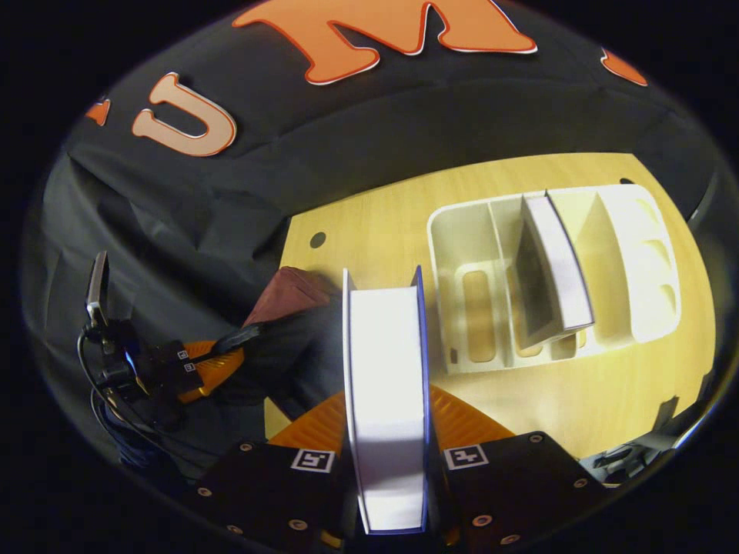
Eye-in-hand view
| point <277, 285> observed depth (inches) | 20.3 |
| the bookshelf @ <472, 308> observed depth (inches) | 16.4 |
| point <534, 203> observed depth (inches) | 8.6 |
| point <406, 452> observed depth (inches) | 3.3 |
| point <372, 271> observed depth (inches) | 22.2 |
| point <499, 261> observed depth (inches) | 16.0 |
